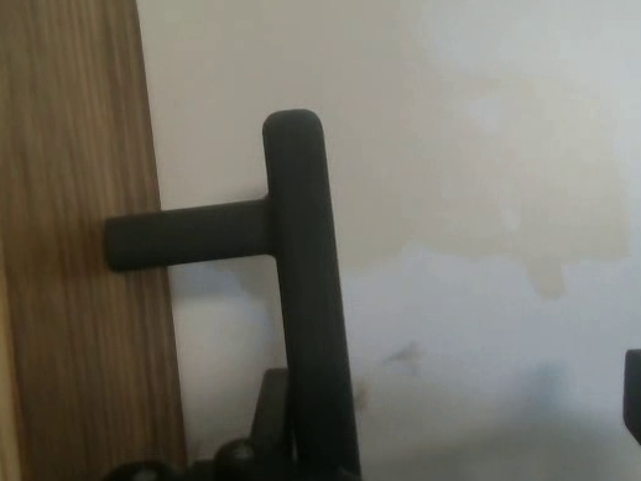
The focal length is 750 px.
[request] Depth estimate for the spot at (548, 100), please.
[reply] about 24.1 cm
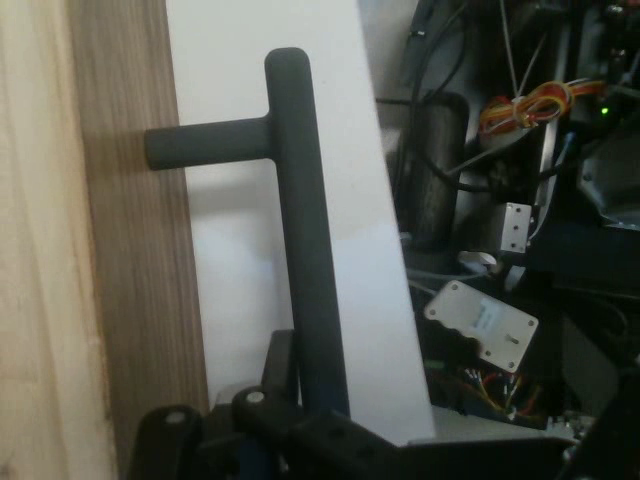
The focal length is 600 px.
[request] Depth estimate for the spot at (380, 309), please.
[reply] about 26.0 cm
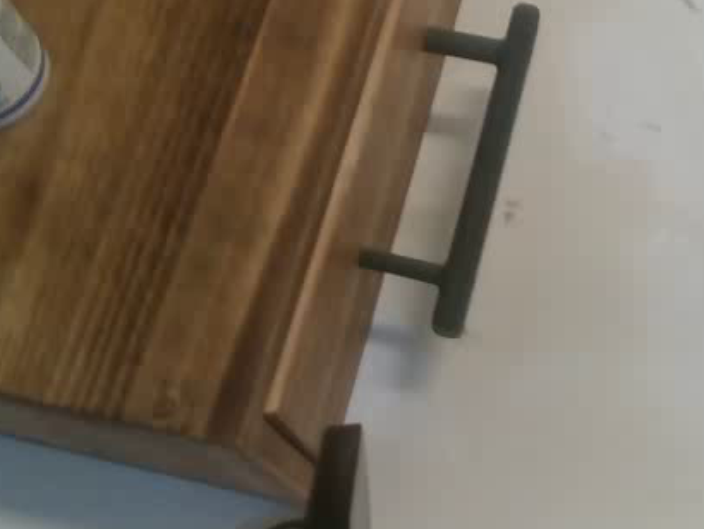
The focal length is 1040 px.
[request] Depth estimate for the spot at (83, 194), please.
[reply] about 44.5 cm
